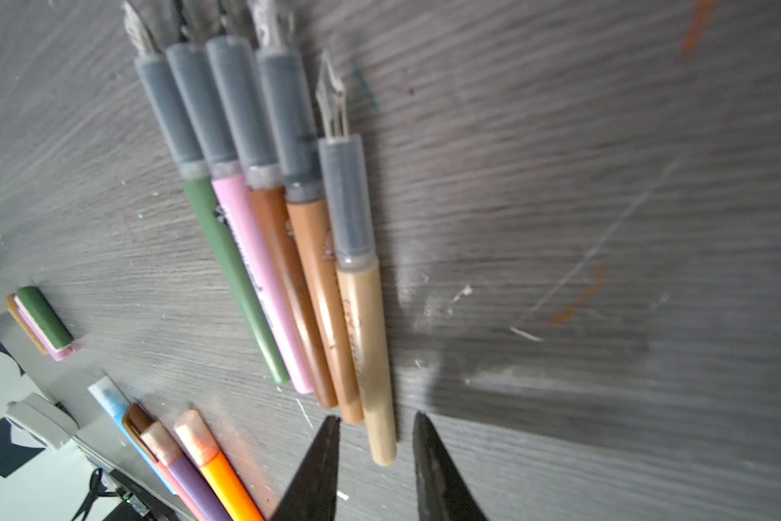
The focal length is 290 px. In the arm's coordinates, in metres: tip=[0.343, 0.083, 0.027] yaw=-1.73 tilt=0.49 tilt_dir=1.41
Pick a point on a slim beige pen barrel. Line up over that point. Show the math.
Slim beige pen barrel: pixel (360, 290)
Going straight down, the gripper lands at: (384, 414)
Error right in the picture ≈ -0.005 m
Error up in the picture ≈ 0.046 m
Picture right, in the arm's axes = (cos(yaw), sin(yaw)) = (cos(-1.73), sin(-1.73)) = (-0.159, -0.987)
Picture up, in the arm's axes = (-sin(yaw), cos(yaw)) = (0.987, -0.159)
Move = error right × picture right + error up × picture up = -0.005 × (-0.159, -0.987) + 0.046 × (0.987, -0.159) = (0.046, -0.002) m
New position = tip + move = (0.343, 0.083) + (0.046, -0.002) = (0.389, 0.081) m
Distance to move = √(0.046² + (-0.002)²) = 0.046 m
Lined up before the move (within 0.02 m)? 0.046 ≥ 0.02, so no
